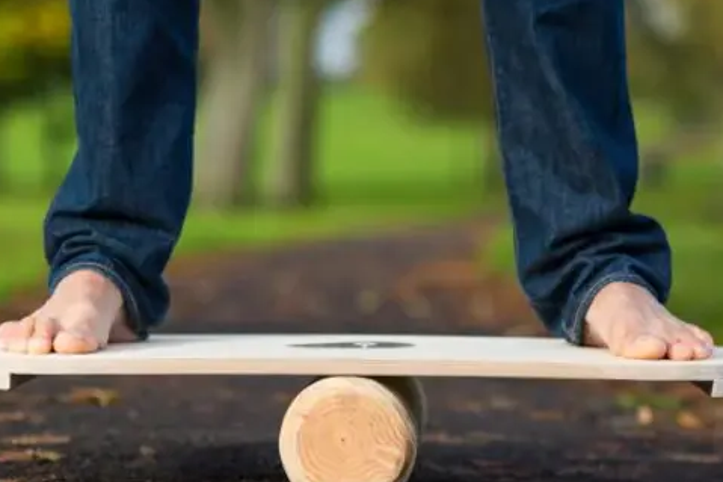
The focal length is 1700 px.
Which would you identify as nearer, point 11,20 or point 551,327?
point 551,327

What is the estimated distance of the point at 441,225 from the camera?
20.3 m

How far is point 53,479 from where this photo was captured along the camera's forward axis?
2702mm

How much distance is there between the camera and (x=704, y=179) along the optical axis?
45626 mm

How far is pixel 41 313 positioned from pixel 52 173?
35.1 m

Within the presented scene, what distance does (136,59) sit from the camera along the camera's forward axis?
297 cm

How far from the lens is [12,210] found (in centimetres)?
2195

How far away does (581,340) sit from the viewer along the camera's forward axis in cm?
286

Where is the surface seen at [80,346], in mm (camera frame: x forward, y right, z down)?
(2606, -430, 162)

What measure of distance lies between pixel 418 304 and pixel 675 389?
10.2ft

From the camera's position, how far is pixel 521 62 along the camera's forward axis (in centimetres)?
300

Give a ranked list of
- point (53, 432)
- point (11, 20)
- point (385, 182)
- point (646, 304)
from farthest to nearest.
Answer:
point (385, 182) > point (11, 20) > point (53, 432) > point (646, 304)

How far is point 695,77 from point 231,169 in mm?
6377

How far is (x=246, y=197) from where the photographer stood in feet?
77.8

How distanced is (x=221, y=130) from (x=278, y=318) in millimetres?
16321

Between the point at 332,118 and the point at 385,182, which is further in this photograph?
the point at 332,118

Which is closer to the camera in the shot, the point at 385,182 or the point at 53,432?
the point at 53,432

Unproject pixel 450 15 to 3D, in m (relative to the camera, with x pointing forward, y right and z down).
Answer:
(30.87, 1.61, -4.06)

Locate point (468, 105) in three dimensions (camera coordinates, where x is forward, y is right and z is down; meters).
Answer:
(34.62, 2.17, -2.75)

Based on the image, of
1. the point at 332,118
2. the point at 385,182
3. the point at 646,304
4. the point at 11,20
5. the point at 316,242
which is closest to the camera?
the point at 646,304

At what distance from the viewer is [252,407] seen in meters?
4.03

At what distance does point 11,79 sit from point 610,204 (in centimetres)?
2695

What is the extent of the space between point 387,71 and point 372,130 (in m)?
20.3
